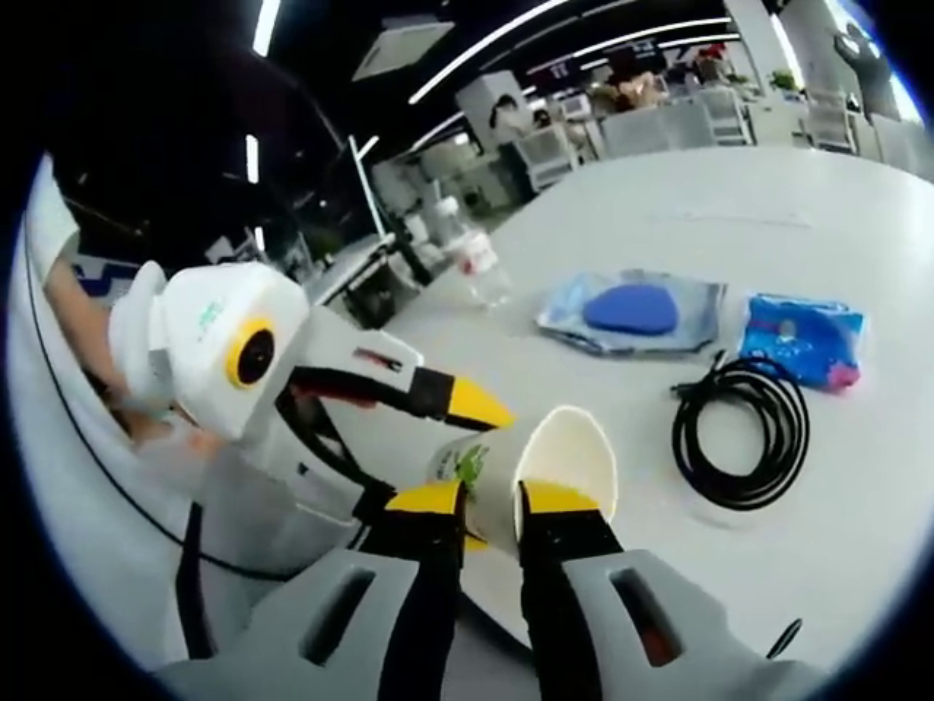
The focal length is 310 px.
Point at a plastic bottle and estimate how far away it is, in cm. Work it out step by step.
Position in the image: (464, 240)
Edges: (454, 262), (489, 240)
Apparent size = √((489 − 454)² + (262 − 240)²) = 41 px
Physical size ≈ 5.8 cm
Distance = focal length × physical size ÷ apparent size = 310 × 5.8 ÷ 41 = 43.9 cm
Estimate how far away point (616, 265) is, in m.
0.40
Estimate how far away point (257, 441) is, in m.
0.11
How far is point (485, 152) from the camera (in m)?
3.72
